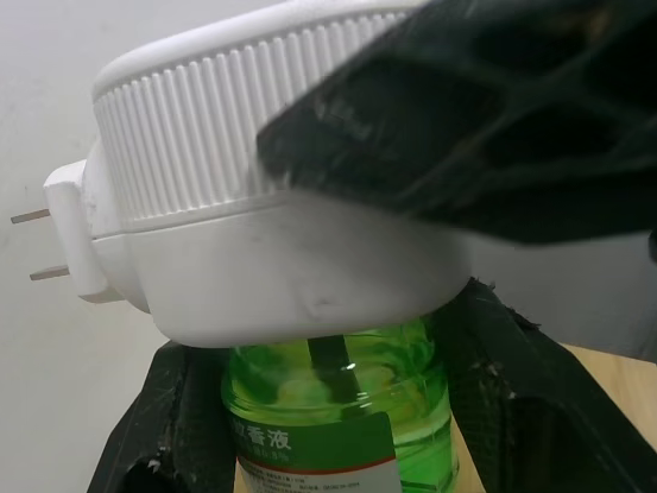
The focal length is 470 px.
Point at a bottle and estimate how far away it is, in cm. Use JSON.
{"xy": [340, 418], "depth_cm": 7.1}
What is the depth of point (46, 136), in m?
0.181
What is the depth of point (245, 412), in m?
0.075
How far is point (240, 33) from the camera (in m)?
0.057
